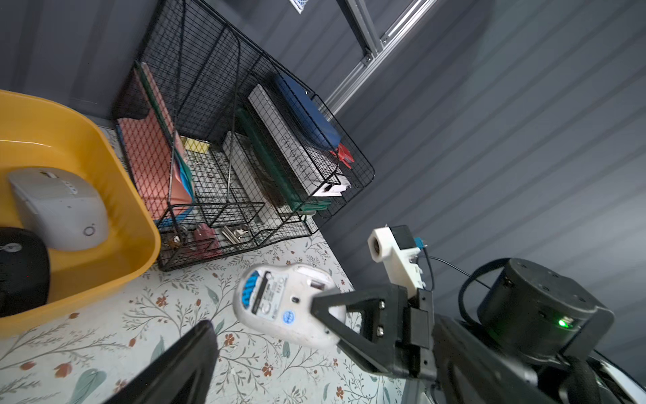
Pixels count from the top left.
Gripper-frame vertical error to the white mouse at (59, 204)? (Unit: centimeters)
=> Down by 2.4 cm
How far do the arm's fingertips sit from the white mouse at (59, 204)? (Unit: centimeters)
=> About 32.4 cm
